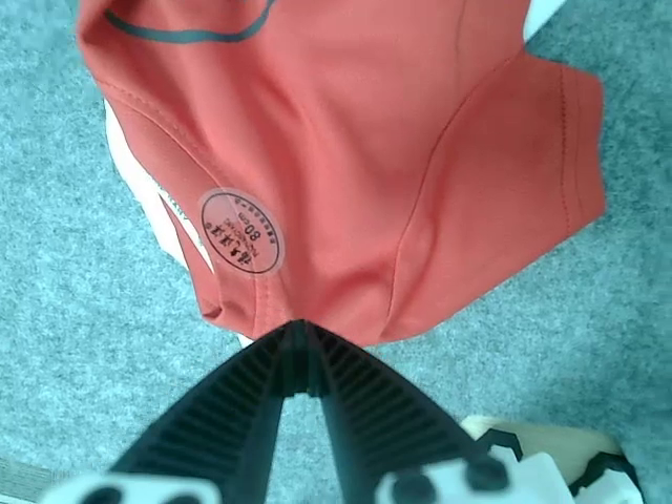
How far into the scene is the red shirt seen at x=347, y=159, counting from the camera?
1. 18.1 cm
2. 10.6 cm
1
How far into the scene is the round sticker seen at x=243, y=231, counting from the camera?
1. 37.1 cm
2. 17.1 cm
2
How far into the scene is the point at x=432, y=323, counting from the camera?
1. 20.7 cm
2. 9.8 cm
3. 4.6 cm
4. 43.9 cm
1
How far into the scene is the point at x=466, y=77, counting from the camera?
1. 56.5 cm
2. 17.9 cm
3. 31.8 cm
2
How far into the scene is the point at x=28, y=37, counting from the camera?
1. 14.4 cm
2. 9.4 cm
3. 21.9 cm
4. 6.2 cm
3
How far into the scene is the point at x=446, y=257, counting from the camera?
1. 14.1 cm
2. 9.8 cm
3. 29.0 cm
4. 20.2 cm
4
